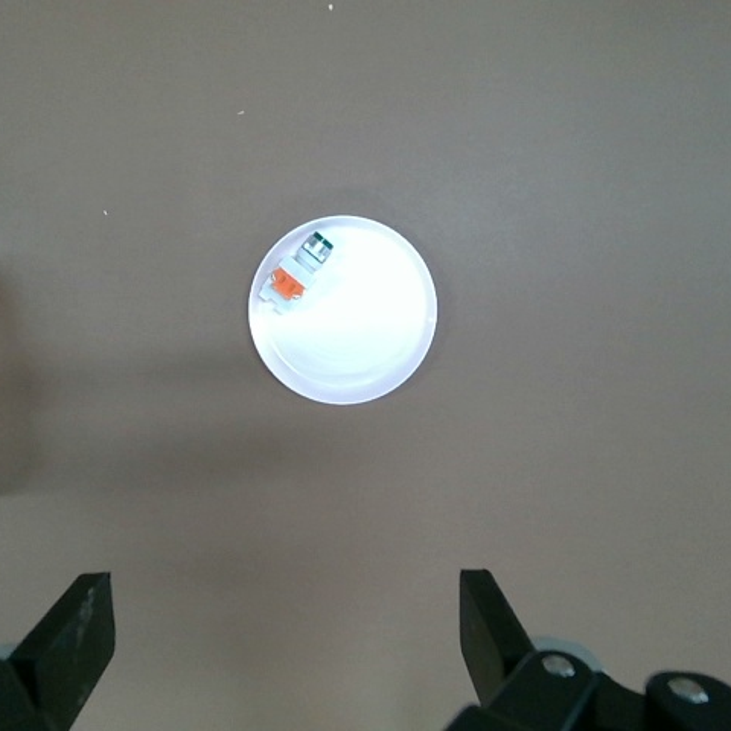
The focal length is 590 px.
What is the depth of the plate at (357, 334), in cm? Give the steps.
Real size ≈ 18.5 cm
Opposite edges: (248, 310), (436, 310)
Size in the image = 436 - 248 = 188 px
Depth = focal length · real size / size in the image = 590 · 18.5 / 188 = 58.1 cm
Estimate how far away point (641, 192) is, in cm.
56.8
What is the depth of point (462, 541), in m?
0.625
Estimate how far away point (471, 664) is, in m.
0.135
